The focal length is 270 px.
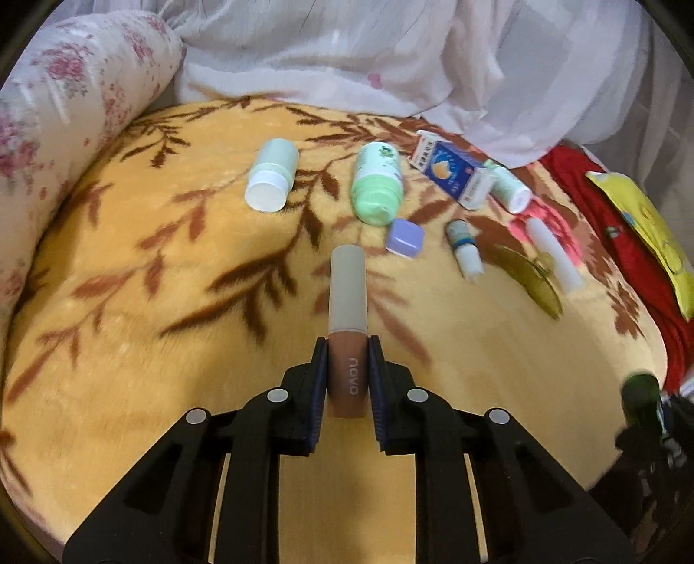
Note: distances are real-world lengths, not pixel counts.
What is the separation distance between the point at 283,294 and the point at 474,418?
0.14 meters

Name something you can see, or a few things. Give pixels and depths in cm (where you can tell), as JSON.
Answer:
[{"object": "yellow blanket", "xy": [173, 303], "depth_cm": 15.1}, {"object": "floral bolster", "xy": [65, 129]}, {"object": "white-capped bottle", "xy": [273, 174], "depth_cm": 20.2}, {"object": "yellow packet", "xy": [651, 234]}, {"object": "green bottle", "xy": [376, 185], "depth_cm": 21.9}, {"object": "small dropper bottle", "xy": [465, 251], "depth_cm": 23.2}]

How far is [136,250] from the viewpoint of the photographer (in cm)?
16.9

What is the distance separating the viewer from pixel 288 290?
181 millimetres

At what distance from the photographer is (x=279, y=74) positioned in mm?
373

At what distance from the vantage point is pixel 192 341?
0.431ft

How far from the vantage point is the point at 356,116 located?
15.81 inches

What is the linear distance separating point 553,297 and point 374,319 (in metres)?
0.20

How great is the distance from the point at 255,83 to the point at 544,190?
61.7cm

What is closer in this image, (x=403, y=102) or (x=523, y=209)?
(x=523, y=209)

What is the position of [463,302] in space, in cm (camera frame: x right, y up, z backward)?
(9.6, -1.8, -21.0)

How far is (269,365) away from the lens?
0.14m

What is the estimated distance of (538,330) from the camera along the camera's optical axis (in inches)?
7.61

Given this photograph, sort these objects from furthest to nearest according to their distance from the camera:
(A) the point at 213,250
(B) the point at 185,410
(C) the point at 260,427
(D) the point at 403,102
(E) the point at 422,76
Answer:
(D) the point at 403,102 → (E) the point at 422,76 → (A) the point at 213,250 → (B) the point at 185,410 → (C) the point at 260,427

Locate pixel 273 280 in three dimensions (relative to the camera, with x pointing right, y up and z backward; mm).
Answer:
(-54, 0, -182)

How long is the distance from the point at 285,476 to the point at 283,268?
13.9 centimetres

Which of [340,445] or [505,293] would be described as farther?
[505,293]

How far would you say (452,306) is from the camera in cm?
20.4
